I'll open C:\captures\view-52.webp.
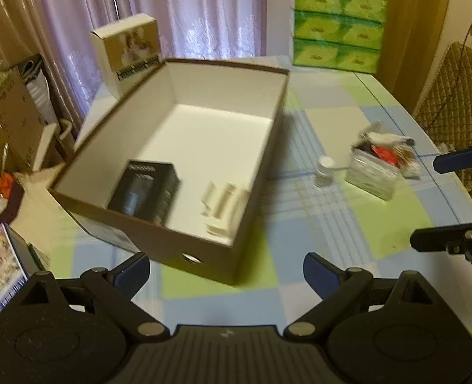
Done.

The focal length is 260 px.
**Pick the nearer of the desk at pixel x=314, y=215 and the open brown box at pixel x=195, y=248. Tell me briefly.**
The open brown box, by the look of it.

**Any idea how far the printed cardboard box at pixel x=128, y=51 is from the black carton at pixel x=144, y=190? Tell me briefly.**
35.5 cm or so.

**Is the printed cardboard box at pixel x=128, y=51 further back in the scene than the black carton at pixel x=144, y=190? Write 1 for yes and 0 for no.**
1

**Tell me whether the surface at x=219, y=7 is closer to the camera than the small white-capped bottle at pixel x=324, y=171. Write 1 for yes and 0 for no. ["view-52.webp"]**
0

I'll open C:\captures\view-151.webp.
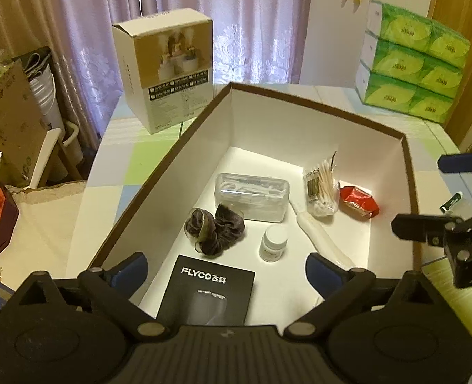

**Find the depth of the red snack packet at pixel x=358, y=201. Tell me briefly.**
Depth: 31.1 cm.

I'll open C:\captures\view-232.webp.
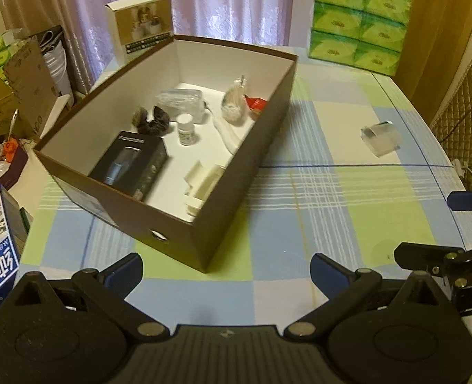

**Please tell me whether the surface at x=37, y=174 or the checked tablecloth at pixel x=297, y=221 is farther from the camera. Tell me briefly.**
Looks like the surface at x=37, y=174.

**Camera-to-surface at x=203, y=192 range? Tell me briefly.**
It's about 33.7 cm away.

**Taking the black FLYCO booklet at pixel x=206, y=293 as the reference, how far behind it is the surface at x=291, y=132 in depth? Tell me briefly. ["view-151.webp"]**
The surface at x=291, y=132 sits 12.5 cm further back.

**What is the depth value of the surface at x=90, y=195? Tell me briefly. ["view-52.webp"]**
It's roughly 33.9 cm from the lens.

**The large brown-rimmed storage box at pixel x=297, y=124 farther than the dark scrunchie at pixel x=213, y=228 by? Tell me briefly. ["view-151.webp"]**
That's about 6.7 cm.

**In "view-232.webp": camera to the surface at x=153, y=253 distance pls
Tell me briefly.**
Around 30.2 cm.

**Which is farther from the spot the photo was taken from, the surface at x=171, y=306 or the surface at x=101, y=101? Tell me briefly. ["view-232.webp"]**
The surface at x=101, y=101.

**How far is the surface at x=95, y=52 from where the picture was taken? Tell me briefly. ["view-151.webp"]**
I'd say 108.6 cm.

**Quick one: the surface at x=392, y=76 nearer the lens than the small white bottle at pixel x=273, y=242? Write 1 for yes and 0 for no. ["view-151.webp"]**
0

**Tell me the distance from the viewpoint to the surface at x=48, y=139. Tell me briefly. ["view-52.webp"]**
It's about 104.5 cm away.

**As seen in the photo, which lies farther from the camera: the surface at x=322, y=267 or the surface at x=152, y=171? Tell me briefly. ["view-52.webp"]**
The surface at x=152, y=171 sits farther back.

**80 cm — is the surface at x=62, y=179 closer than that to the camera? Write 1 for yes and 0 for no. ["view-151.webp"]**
0

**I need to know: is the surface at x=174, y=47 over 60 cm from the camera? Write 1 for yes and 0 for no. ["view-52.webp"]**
1

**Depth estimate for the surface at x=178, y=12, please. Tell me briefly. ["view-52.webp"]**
I'd say 119.8 cm.

